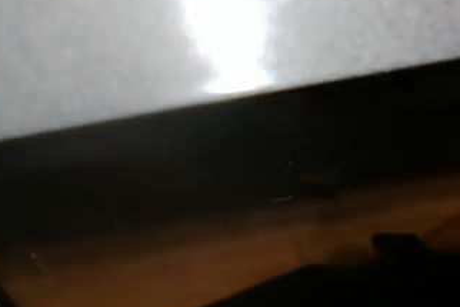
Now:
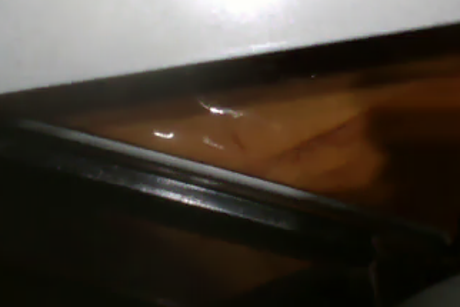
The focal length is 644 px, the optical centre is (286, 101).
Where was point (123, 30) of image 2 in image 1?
out of view
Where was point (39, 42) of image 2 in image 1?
out of view
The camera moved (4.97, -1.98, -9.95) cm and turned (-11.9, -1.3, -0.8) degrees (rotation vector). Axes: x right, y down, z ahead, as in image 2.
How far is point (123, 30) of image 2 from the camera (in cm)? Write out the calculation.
Same point in image 1: out of view, so can't triangulate
Estimated depth ≈ 17.9 cm
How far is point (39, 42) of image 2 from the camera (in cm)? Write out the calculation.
Same point in image 1: out of view, so can't triangulate
Estimated depth ≈ 18.0 cm
